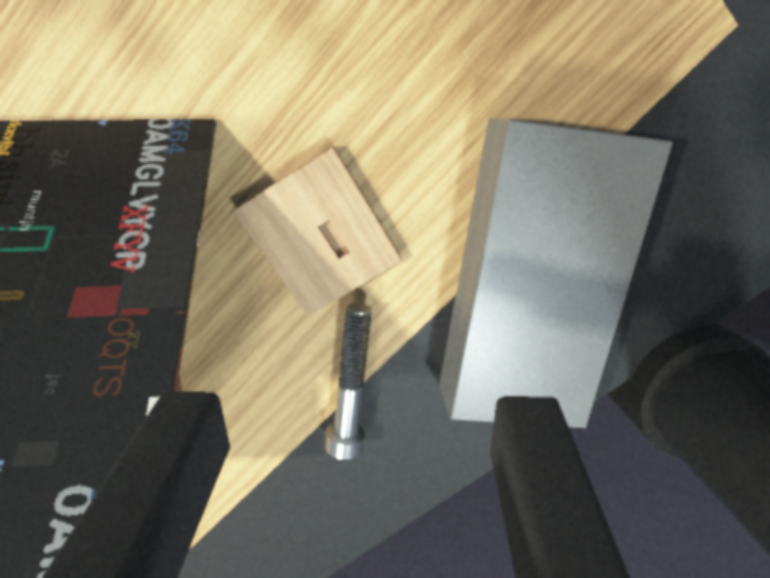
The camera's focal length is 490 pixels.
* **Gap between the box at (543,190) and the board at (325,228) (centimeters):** 3.7
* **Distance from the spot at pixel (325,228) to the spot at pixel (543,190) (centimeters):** 11.6
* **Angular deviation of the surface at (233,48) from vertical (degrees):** 90
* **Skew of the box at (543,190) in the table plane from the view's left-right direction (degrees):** 83
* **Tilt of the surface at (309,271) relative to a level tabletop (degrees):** 0
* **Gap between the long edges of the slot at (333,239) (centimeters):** 0.7
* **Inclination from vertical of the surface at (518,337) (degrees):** 90
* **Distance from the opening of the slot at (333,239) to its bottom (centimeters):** 0.6
